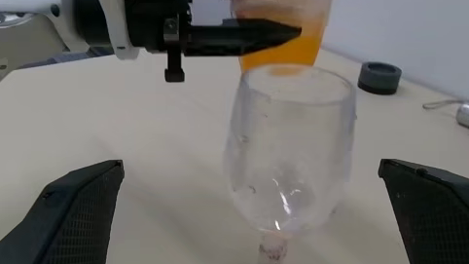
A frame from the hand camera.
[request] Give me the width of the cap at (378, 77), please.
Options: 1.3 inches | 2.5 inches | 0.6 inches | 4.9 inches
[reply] 2.5 inches
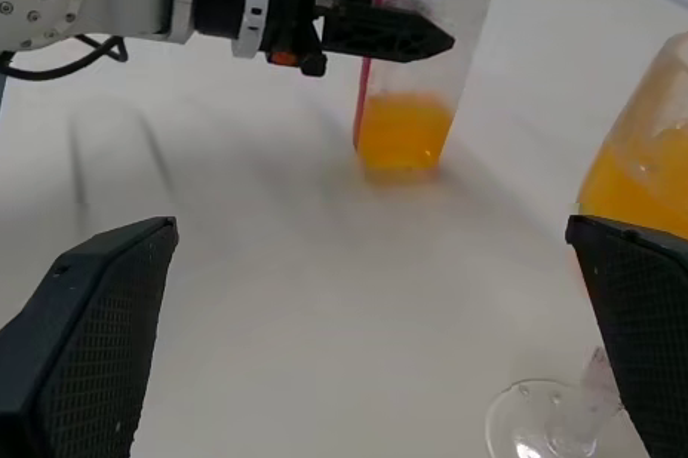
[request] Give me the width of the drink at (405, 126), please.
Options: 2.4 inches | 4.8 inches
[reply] 2.4 inches
